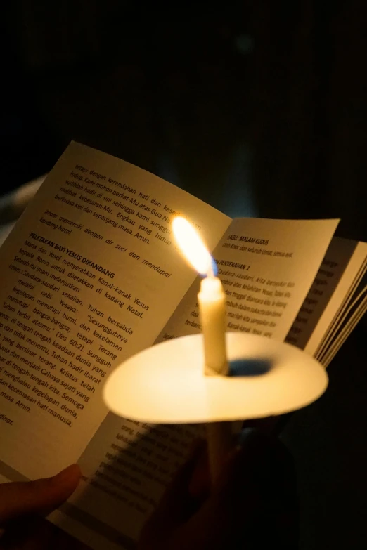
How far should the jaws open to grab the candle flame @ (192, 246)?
0.012 m
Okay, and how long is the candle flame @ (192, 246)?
0.035 m
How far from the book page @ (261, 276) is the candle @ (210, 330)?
0.158 m
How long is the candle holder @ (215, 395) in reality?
0.101 m
